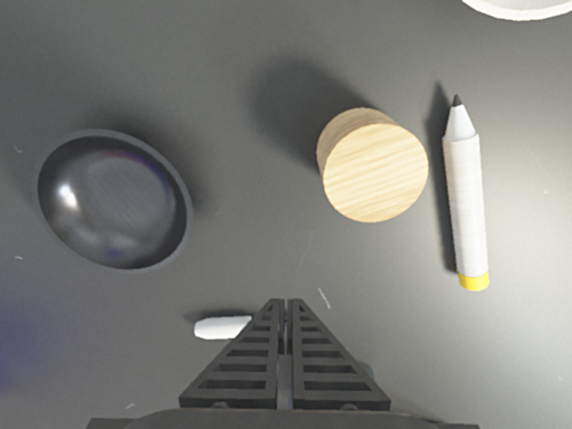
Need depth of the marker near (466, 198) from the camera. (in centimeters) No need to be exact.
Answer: 17 centimeters.
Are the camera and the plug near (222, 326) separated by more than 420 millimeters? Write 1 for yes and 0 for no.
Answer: 0
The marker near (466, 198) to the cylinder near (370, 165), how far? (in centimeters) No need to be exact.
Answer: 6 centimeters.
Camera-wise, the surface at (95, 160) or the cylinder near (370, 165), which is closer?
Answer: The cylinder near (370, 165).
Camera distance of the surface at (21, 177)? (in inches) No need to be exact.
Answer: 7 inches.
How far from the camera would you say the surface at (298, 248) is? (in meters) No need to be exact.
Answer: 0.20 meters.
